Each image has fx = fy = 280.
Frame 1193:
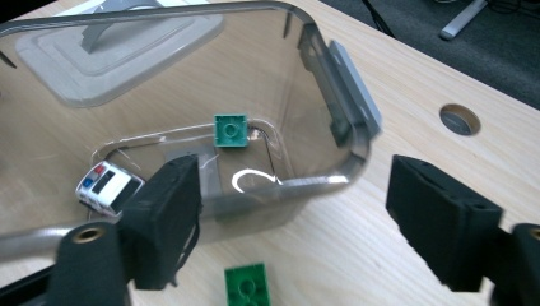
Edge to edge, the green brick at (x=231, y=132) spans 33 millimetres.
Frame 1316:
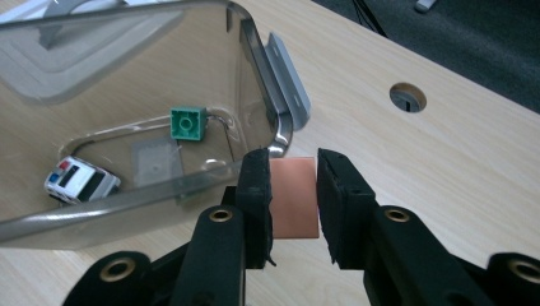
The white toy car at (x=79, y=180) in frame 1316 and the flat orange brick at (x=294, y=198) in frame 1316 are 224 millimetres apart.
